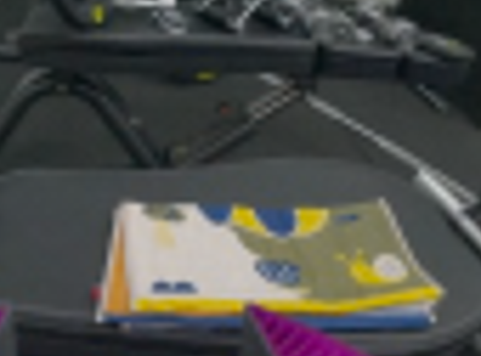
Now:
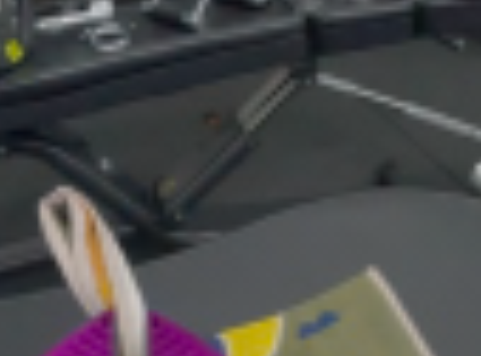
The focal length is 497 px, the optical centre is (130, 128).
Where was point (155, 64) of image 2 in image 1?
[203, 51]
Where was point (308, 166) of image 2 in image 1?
hidden
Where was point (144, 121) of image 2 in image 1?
[153, 104]
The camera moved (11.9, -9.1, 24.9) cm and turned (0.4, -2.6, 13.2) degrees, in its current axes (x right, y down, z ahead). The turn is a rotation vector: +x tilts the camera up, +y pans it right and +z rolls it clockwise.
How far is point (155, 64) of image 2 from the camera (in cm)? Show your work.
In image 1: (203, 51)
Lens distortion: small
Without the rotation = (203, 51) rotated by (-0.4, 2.6, -13.2) degrees = (207, 37)
Shift in x = 207 - 155 = 52 px
Pixels from centre = 207 - 130 = 77 px
Depth = (focal length × move right - pixels from centre × move ahead) / shift = (497 × 11.9 - 77 × 24.9) / 52 = (5914.3 - 1917.3) / 52 = 3997 / 52 = 76.9 cm
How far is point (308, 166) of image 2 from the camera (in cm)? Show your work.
In image 1: hidden, so can't triangulate
Depth by eye ≈ 149.1 cm
